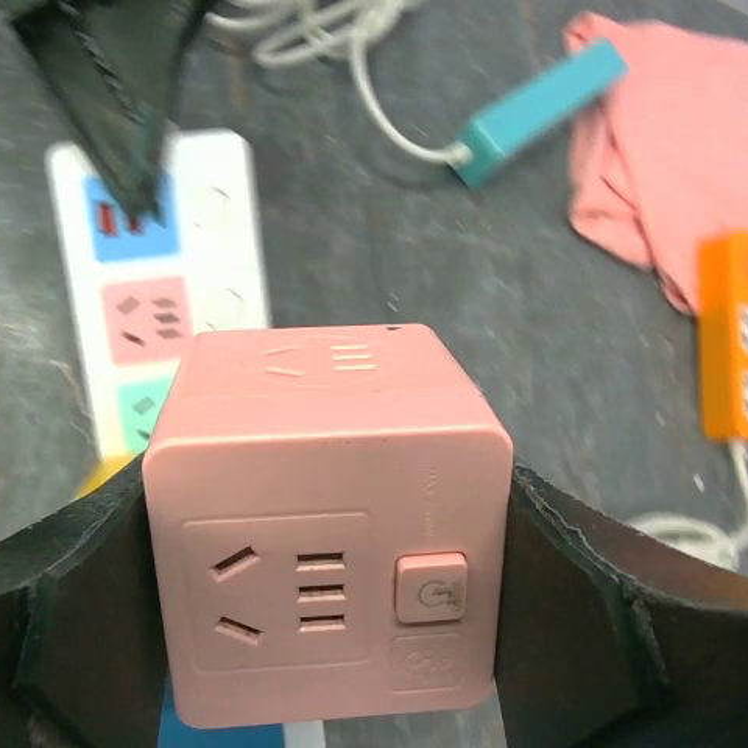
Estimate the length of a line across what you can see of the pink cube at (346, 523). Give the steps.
Actual span ~ 5.8 cm
Opposite edges: (151, 531), (507, 517)
Span in pixels = sqrt((507 - 151)**2 + (531 - 517)**2) = 356 px
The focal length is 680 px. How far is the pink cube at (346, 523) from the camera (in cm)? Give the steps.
Depth = focal length * actual span / span in pixels = 680 * 5.8 / 356 = 11.1 cm
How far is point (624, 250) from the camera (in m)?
0.507
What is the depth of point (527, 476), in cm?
11.8
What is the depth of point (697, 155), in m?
0.545
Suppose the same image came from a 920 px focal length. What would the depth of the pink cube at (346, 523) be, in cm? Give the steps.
Depth = focal length * actual span / span in pixels = 920 * 5.8 / 356 = 15.0 cm
